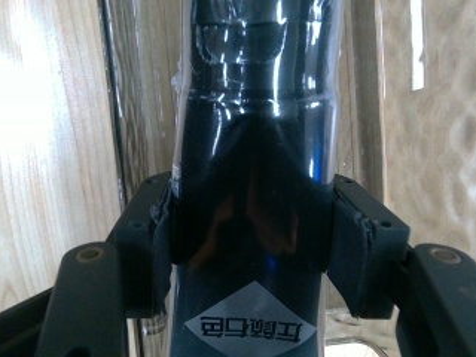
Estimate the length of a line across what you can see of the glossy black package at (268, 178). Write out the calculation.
Real span ≈ 4.1 cm
Edges: (173, 174), (330, 182)
Span in pixels = √((330 − 173)² + (182 − 174)²) = 157 px
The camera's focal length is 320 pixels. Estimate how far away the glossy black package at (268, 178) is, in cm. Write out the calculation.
Distance from the camera = focal length × real span ÷ span in pixels = 320 × 4.1 ÷ 157 = 8.4 cm
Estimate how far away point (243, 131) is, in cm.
7.6
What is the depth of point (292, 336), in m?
0.083
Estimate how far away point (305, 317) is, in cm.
8.4
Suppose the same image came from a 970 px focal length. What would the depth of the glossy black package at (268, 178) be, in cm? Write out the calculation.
Distance from the camera = focal length × real span ÷ span in pixels = 970 × 4.1 ÷ 157 = 25.3 cm
